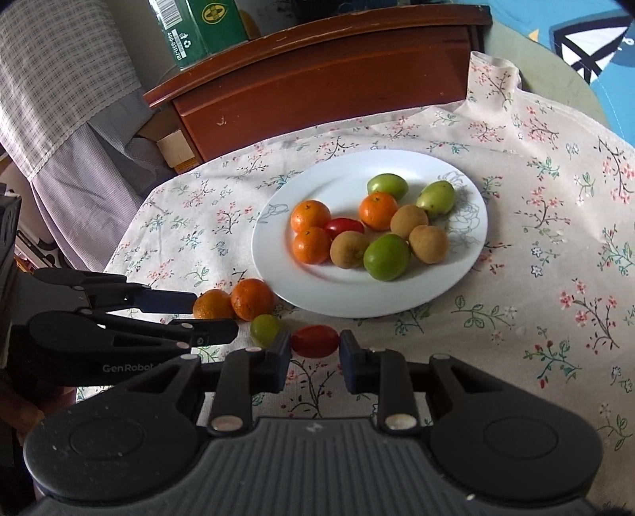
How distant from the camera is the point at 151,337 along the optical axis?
13.1 cm

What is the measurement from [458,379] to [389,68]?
1.244 ft

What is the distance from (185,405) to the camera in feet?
0.220

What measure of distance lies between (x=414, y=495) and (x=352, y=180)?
286mm

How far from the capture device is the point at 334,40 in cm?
28.5

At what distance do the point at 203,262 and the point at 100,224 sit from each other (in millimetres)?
463

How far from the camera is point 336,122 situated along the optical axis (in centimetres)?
37.7

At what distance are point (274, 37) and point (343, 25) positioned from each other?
84mm

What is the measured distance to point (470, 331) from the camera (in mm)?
162

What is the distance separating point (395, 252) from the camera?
18.8 centimetres

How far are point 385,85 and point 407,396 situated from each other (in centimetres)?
38.8

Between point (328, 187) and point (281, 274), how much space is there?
0.118 m

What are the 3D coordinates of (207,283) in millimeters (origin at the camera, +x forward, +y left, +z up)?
(263, 98, -16)

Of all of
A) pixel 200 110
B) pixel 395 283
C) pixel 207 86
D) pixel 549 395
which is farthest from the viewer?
pixel 200 110

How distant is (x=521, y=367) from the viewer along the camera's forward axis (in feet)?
0.436

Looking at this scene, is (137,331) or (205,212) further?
(205,212)

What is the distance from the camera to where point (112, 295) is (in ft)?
0.588

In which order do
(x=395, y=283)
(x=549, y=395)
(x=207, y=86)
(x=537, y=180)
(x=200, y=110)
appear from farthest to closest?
1. (x=200, y=110)
2. (x=207, y=86)
3. (x=537, y=180)
4. (x=395, y=283)
5. (x=549, y=395)

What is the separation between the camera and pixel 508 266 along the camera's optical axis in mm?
176

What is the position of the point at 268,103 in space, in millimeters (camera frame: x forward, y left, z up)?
(360, 60, 224)

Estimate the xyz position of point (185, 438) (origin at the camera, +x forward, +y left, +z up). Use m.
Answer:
(0.048, 0.026, -0.035)

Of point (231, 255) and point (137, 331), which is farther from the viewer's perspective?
point (231, 255)

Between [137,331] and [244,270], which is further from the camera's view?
[244,270]
